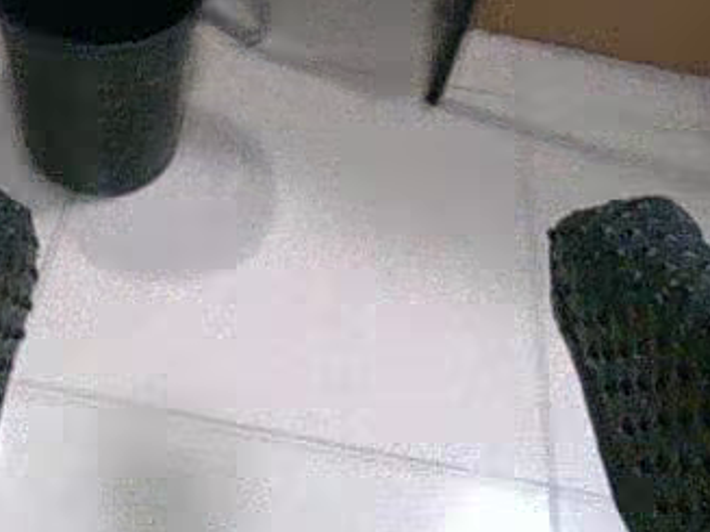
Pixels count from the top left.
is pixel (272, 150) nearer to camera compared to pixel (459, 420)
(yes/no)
no

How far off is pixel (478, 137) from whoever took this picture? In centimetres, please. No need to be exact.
approx. 105 cm

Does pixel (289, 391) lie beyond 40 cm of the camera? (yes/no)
yes

